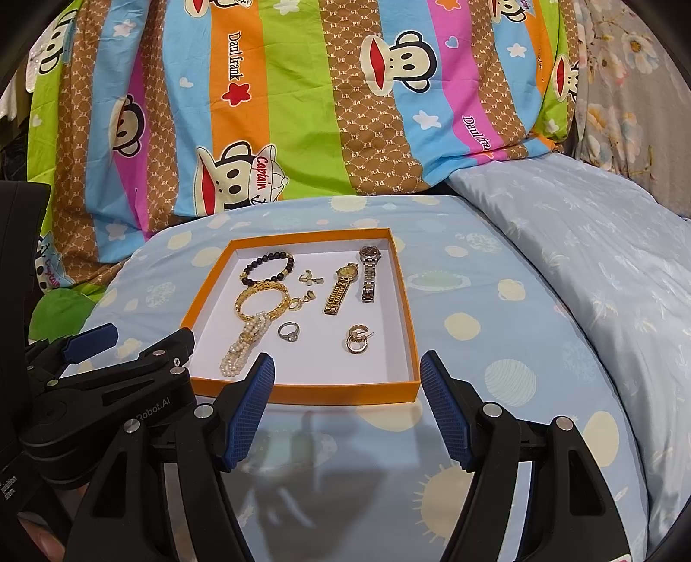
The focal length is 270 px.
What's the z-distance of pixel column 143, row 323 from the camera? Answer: 26.5cm
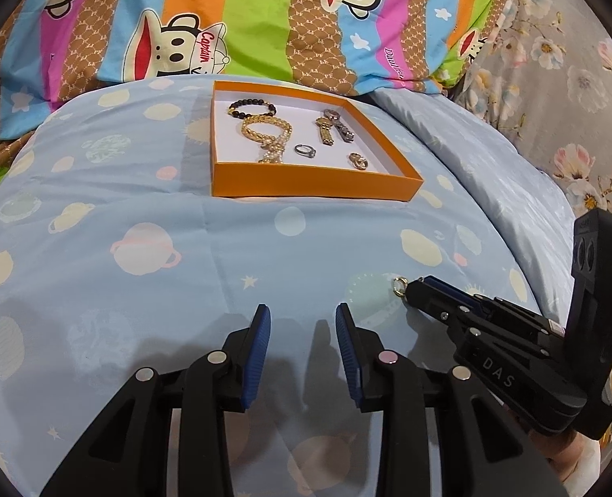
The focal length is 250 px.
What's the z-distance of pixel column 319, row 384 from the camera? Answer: 12.4cm
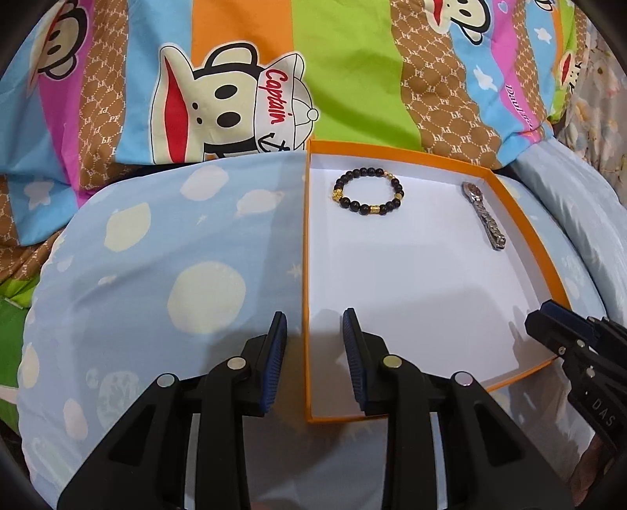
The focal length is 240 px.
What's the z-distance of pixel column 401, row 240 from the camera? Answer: 16.9cm
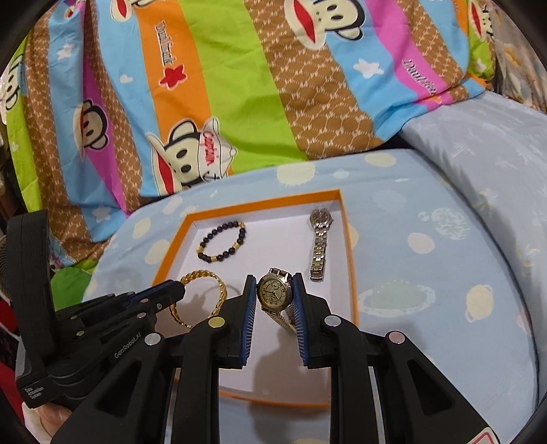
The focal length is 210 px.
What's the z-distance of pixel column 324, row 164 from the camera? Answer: 31.7cm
